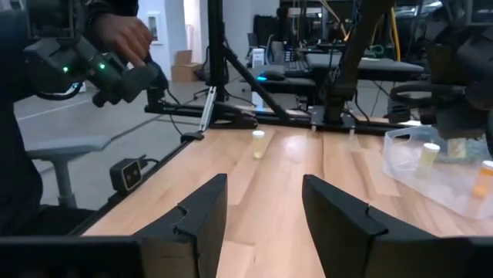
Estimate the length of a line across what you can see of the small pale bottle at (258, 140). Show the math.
Real span ≈ 6.7 cm
Endpoints: (258, 130), (258, 158)
Span in pixels = 158 − 130 = 28 px
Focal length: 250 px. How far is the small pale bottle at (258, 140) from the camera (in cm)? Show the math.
Depth = focal length × real span / span in pixels = 250 × 6.7 / 28 = 59.8 cm
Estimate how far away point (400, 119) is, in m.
0.408
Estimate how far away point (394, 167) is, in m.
0.501
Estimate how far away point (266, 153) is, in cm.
60.0
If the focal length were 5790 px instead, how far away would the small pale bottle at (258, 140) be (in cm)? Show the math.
Depth = focal length × real span / span in pixels = 5790 × 6.7 / 28 = 1385.5 cm
